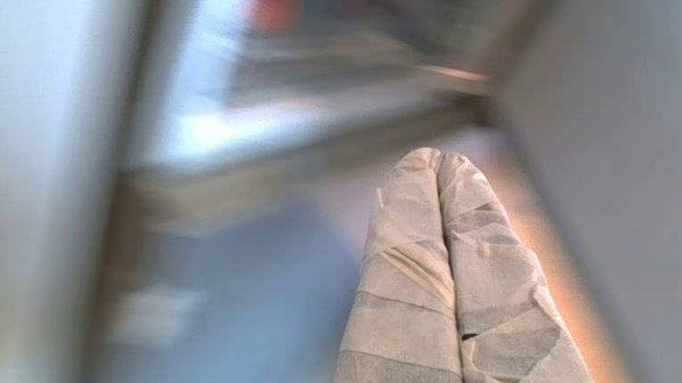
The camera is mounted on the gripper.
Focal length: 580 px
Which of point 159,355 or point 149,294 is the shorter distance from the camera? Answer in a sentence. Between point 149,294 and point 159,355, the nearer to the camera turns out to be point 149,294.
Compute the depth of point 123,327 in camera coordinates. Answer in a sentence. Seen from the camera, point 123,327 lies at a depth of 59.2 cm.
In this picture, how far from the camera is point 5,284? Tell me briefly. The distance from the camera to point 5,284 is 54.9 cm.
Given point 1,150 and point 150,330, return the one closer to the camera. Answer in a sentence. When point 1,150 and point 150,330 are compared by distance to the camera, the closer is point 1,150.
